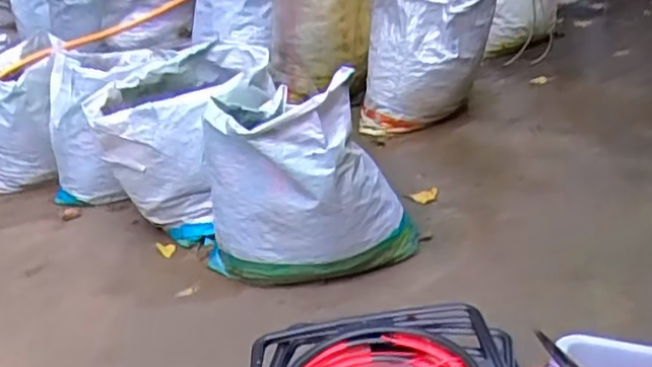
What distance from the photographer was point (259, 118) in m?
1.408

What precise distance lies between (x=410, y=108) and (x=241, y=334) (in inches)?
39.66

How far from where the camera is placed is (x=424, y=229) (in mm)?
1516

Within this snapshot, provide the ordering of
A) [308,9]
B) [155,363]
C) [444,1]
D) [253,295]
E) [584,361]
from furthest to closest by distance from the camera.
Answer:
[308,9] → [444,1] → [253,295] → [155,363] → [584,361]

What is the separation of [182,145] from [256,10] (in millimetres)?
1185

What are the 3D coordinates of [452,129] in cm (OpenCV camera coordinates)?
(39.1, -16.8, 203.3)

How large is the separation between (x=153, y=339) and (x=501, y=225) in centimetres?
75.2

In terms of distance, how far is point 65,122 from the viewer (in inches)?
73.16

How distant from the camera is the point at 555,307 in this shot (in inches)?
52.26

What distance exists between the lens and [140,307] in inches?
55.23

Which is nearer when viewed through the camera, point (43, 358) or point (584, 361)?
point (584, 361)

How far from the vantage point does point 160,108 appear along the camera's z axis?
1.500 metres

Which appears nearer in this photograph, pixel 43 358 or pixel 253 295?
pixel 43 358

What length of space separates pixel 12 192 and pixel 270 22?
112.2cm

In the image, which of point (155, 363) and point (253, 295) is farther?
point (253, 295)

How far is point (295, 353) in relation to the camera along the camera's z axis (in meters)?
0.973

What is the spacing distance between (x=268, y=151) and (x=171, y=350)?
42.9cm

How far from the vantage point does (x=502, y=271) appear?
4.424 ft

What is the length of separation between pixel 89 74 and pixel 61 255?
1.605ft

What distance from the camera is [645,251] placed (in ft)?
4.382

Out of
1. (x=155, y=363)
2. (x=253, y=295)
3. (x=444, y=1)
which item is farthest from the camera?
(x=444, y=1)

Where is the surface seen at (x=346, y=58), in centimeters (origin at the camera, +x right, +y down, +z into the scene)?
(7.7, -46.3, 243.1)

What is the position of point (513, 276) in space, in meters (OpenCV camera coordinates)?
(0.383, 0.190, 1.345)
